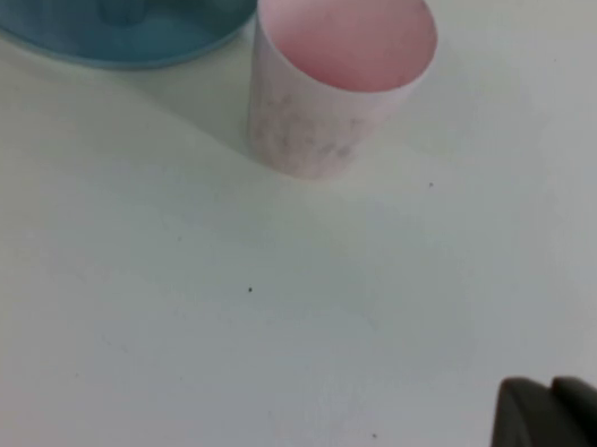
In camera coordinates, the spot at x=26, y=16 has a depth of 0.355 m.
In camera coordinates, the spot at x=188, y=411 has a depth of 0.289 m.
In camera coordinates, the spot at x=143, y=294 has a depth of 0.307 m.
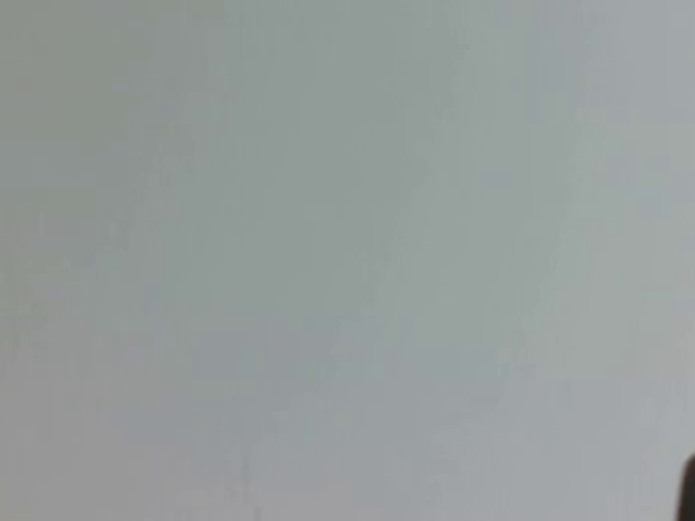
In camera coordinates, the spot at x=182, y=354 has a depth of 0.372 m.
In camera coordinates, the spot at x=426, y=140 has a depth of 0.374 m.
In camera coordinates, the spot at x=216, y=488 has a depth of 0.378 m.
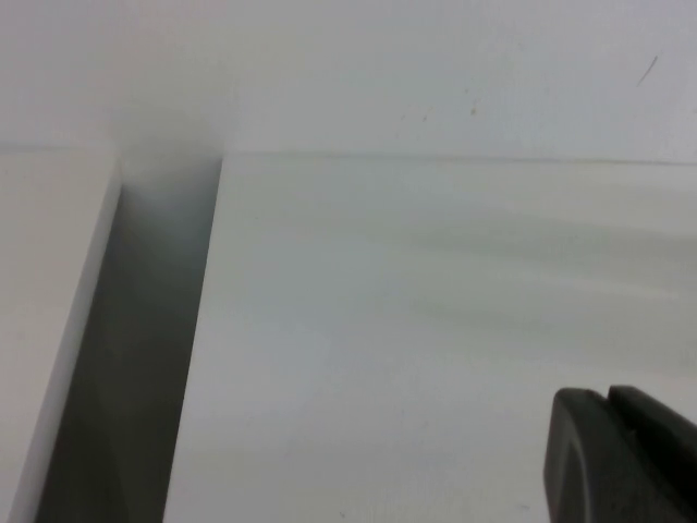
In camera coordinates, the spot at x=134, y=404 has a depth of 0.745 m.
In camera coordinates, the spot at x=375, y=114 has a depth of 0.565 m.
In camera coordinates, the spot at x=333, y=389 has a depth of 0.359 m.
